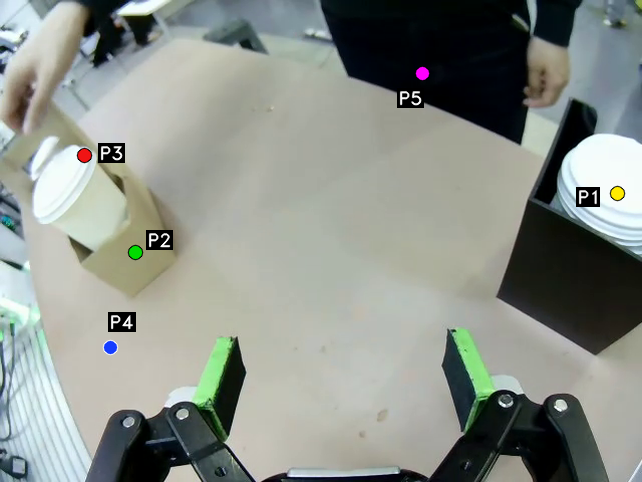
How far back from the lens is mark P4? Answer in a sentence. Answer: The depth is 38.9 cm.
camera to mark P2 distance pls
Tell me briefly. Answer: Looks like 37.9 cm.
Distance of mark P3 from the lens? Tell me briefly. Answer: Roughly 31.1 cm from the viewpoint.
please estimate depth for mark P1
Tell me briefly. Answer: Approximately 16.5 cm.
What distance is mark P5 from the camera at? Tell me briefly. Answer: 48.7 cm.
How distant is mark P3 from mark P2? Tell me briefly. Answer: Straight line: 12.5 cm.
